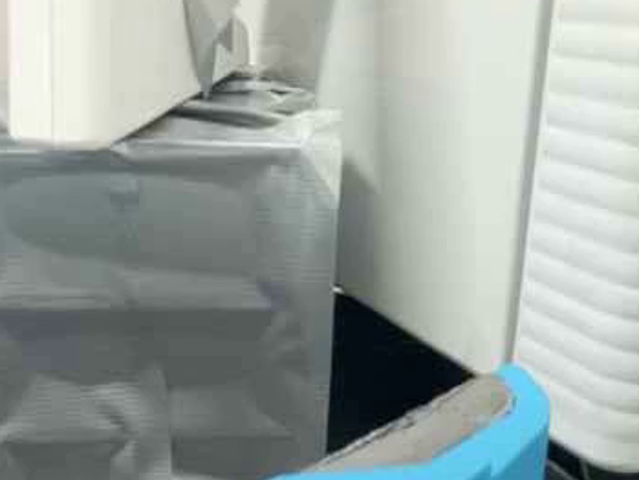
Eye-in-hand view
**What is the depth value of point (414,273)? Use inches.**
9.5 in

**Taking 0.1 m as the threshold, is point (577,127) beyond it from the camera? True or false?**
true

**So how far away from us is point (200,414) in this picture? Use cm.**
20.9 cm

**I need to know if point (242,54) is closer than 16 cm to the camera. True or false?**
false

